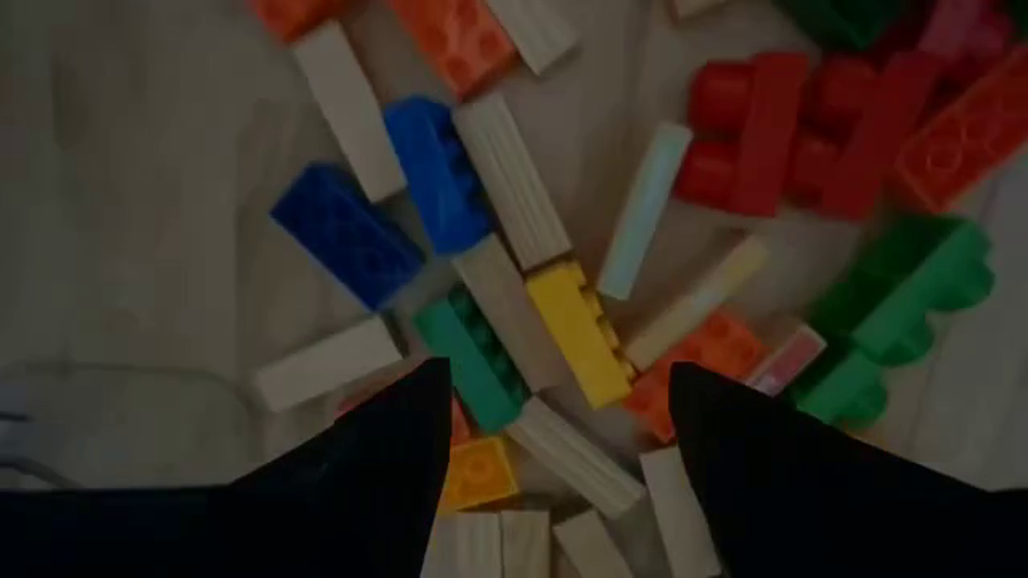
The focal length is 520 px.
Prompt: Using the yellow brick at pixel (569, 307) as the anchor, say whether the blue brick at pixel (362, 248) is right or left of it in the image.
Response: left

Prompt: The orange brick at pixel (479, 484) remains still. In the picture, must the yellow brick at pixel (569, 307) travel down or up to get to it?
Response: down

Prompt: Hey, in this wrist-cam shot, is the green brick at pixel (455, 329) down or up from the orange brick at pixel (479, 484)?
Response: up

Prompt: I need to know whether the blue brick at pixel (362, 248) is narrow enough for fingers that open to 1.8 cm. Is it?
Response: No

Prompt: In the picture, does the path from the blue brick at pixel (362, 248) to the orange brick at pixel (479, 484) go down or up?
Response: down

